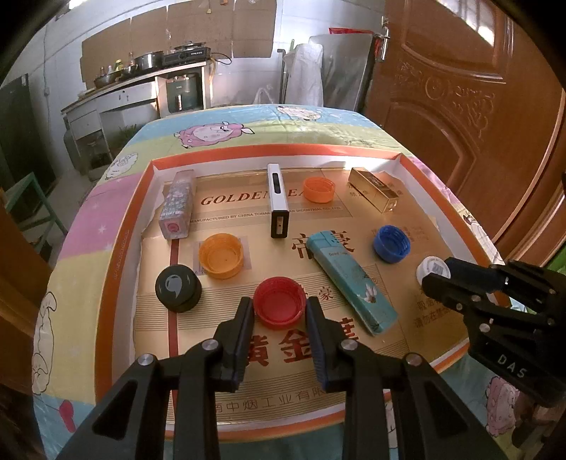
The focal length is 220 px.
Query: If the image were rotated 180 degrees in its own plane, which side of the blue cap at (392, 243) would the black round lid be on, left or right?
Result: Right.
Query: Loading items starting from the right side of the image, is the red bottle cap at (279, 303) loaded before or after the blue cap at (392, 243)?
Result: After.
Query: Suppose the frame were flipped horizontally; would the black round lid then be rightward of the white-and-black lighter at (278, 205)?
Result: Yes.
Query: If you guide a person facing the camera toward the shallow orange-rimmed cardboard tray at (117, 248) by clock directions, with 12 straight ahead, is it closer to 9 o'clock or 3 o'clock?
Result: 3 o'clock.
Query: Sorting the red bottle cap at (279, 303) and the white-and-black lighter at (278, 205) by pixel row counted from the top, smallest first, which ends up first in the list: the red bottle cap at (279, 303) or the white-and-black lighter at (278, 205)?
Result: The white-and-black lighter.
